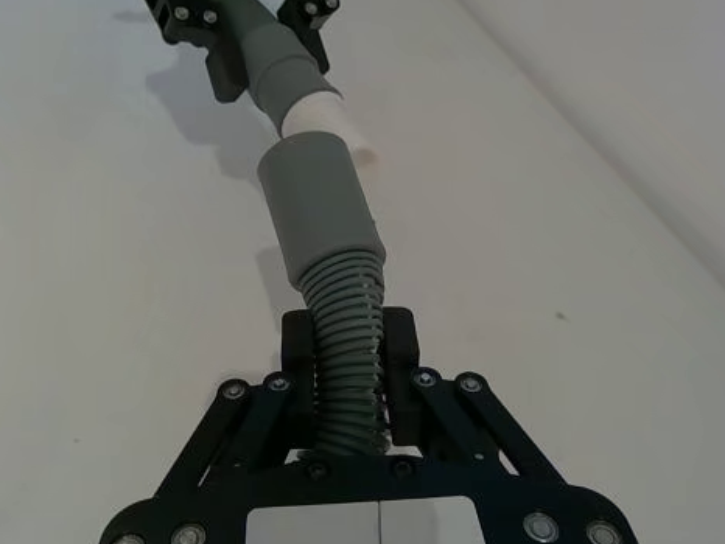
Depth estimate for the spot at column 344, row 487, please. Answer in centimeters.
Answer: 11.2 centimetres
Note to self: check how much farther the spot at column 98, row 159 is from the camera than the spot at column 92, row 501. Answer in centimeters.
Answer: 10.7 centimetres
What is the depth value of the spot at column 145, row 233? Answer in centimeters.
Answer: 27.5 centimetres
Compared with the spot at column 182, row 356, is the spot at column 431, row 383 closer to the camera? Reply YES or NO.
Answer: YES
